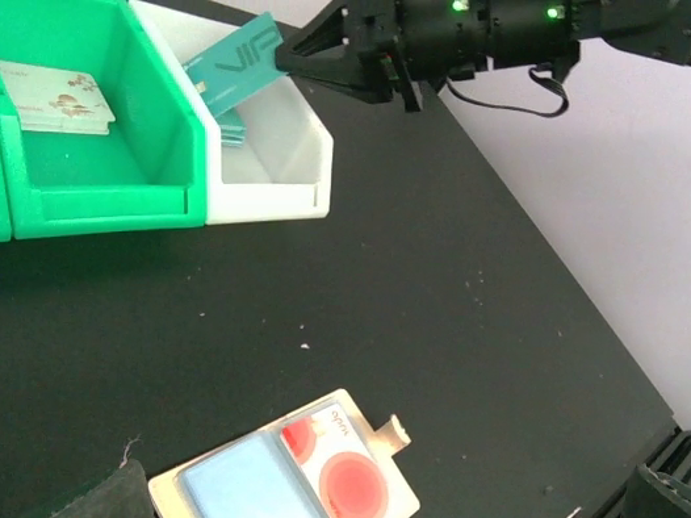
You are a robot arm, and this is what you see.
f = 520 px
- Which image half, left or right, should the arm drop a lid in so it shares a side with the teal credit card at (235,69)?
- left
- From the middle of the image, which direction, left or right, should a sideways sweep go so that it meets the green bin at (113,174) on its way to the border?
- left
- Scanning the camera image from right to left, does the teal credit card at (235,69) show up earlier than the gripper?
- no
